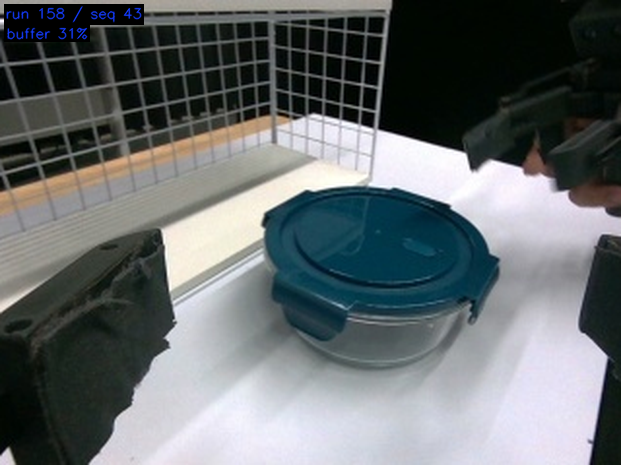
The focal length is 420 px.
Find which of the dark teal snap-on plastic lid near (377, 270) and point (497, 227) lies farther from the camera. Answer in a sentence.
I think point (497, 227).
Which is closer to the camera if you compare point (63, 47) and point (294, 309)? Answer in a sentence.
Point (294, 309) is nearer the lens.
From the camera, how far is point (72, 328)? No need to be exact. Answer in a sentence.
It's about 0.06 m away.
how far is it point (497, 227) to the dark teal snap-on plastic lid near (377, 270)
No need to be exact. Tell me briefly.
Around 0.24 m, point to point.
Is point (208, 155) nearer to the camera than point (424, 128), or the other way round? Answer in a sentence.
Point (208, 155) is the nearer one.
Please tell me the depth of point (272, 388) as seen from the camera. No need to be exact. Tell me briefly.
Around 0.25 m.
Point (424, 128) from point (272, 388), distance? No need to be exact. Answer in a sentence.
My estimate is 0.64 m.
